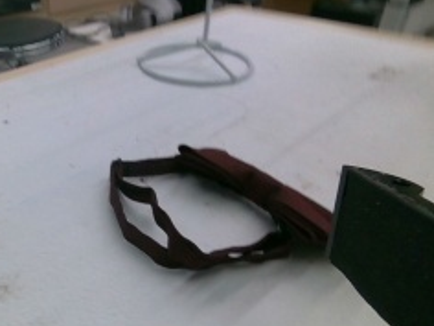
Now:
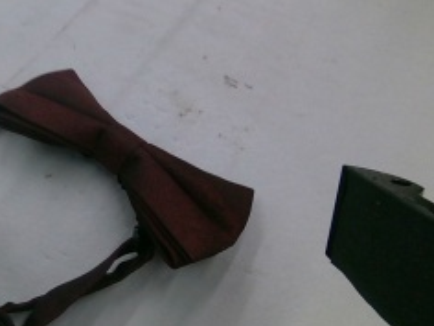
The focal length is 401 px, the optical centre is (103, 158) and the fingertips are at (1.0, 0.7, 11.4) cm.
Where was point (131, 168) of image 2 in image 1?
[276, 192]
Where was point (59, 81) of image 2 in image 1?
[220, 151]
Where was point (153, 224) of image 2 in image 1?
[291, 225]
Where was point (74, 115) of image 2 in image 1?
[233, 162]
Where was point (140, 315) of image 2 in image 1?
[279, 290]
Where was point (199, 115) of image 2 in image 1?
[318, 189]
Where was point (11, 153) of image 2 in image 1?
[180, 190]
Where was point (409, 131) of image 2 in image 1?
out of view
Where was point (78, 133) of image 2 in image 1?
[236, 171]
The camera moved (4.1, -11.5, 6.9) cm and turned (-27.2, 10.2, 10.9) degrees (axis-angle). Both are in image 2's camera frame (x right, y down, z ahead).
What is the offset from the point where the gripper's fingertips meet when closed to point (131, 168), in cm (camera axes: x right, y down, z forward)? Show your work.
Same point in image 1: (276, 192)
Lens distortion: small
Without the rotation = (276, 192) rotated by (27.2, -10.2, -10.9) degrees = (192, -31)
Parallax in y = -31 − 168 = -199 px
Pixels from centre = -31 − 158 = -189 px
Depth = (focal length × move down − pixels from centre × move ahead) ÷ parallax = (401 × (-11.5) − (-189) × 6.9) ÷ (-199) = (-4611.5 − (-1304.1)) ÷ (-199) = -3307.4 ÷ (-199) = 16.6 cm
Right of the camera = (x − centre x) × depth ÷ focal length = (131 − 103) × 16.6 ÷ 401 = 1.2 cm
Down from the camera = (y − centre y) × depth ÷ focal length = (168 − 158) × 16.6 ÷ 401 = 0.4 cm
Offset = (right, down, depth) − fingertips = (1.2, 0.4, 16.6) − (1.0, 0.7, 11.4) = (0.2, -0.3, 5.2) cm
Between the fingers? no
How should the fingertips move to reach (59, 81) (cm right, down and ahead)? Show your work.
Same point in image 1: (220, 151)
Lens distortion: small
Without the rotation = (220, 151) rotated by (27.2, -10.2, -10.9) degrees = (132, -71)
Parallax in y = -71 − 81 = -152 px
Pixels from centre = -71 − 158 = -229 px
Depth = (focal length × move down − pixels from centre × move ahead) ÷ parallax = (401 × (-11.5) − (-229) × 6.9) ÷ (-152) = (-4611.5 − (-1580.1)) ÷ (-152) = -3031.4 ÷ (-152) = 19.9 cm
Right of the camera = (x − centre x) × depth ÷ focal length = (59 − 103) × 19.9 ÷ 401 = -2.2 cm
Down from the camera = (y − centre y) × depth ÷ focal length = (81 − 158) × 19.9 ÷ 401 = -3.8 cm
Offset = (right, down, depth) − fingertips = (-2.2, -3.8, 19.9) − (1.0, 0.7, 11.4) = (-3.2, -4.5, 8.5) cm
Between the fingers? no
